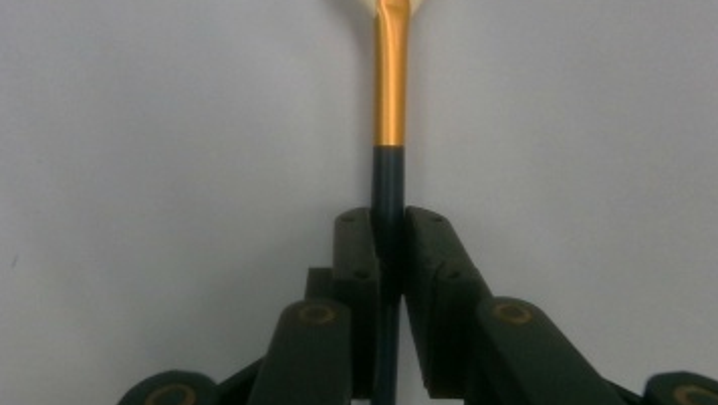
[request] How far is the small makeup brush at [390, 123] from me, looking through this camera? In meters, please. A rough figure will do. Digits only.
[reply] 0.09
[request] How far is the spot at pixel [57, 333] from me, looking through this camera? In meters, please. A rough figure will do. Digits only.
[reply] 0.11
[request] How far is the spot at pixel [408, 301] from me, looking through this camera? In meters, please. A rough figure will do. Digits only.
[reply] 0.09
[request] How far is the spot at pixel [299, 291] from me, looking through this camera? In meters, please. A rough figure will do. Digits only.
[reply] 0.11
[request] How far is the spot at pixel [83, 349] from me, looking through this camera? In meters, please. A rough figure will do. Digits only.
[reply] 0.11
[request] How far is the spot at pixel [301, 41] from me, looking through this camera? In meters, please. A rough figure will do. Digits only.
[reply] 0.11
